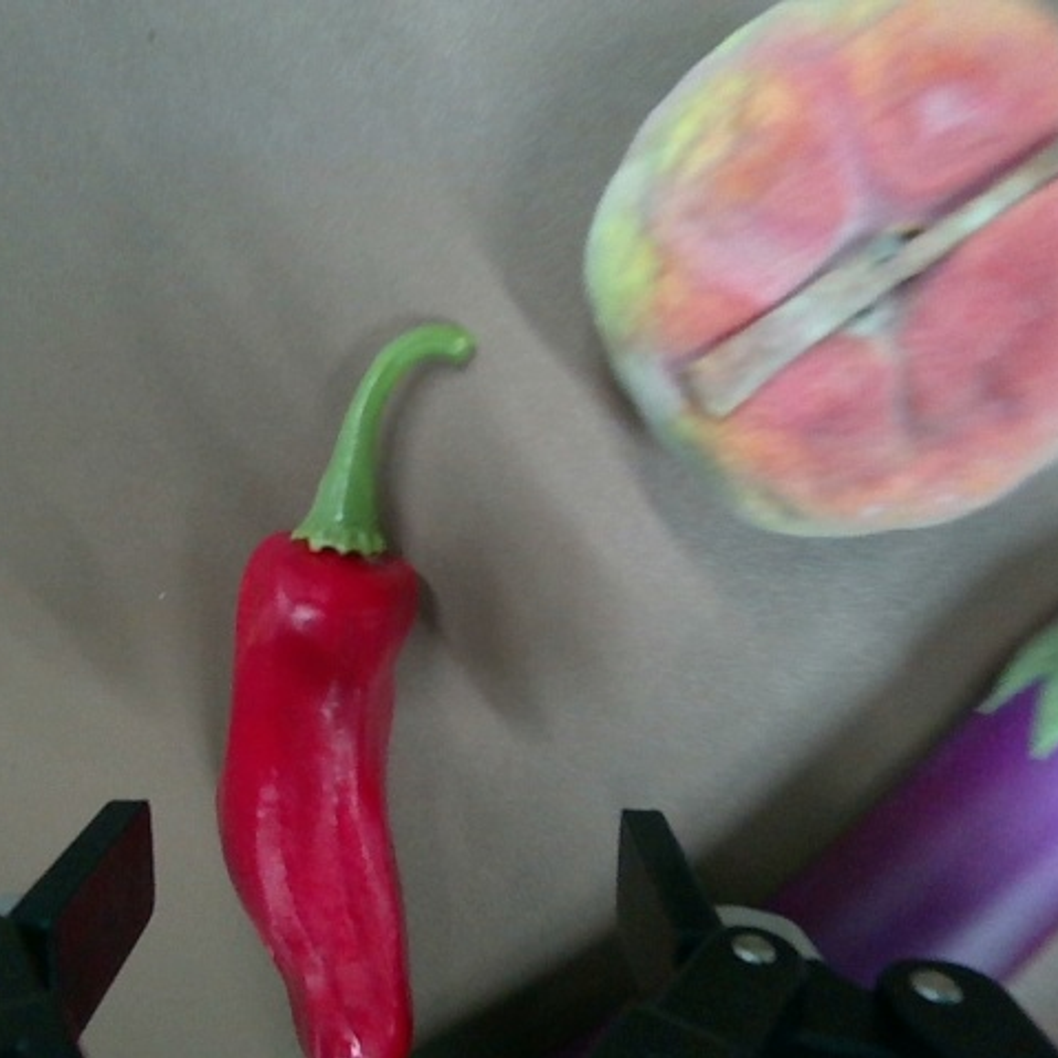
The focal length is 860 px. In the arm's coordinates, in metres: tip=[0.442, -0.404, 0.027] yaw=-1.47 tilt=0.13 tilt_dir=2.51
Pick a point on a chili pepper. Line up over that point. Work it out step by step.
Chili pepper: at (316, 820)
Going straight down, the gripper lands at: (386, 863)
Gap right in the image ≈ -0.012 m
Gap up in the image ≈ 0.010 m
Image right, in the arm's axes = (cos(yaw), sin(yaw)) = (cos(-1.47), sin(-1.47)) = (0.101, -0.995)
Image up, in the arm's axes = (-sin(yaw), cos(yaw)) = (0.995, 0.101)
Move = gap right * image right + gap up * image up = -0.012 * (0.101, -0.995) + 0.010 * (0.995, 0.101) = (0.009, 0.013) m
Target = tip + move = (0.442, -0.404) + (0.009, 0.013) = (0.451, -0.391) m
Distance to move = sqrt(0.009^2 + 0.013^2) = 0.016 m
Already lined up (within 0.02 m)? 0.016 < 0.02, so yes
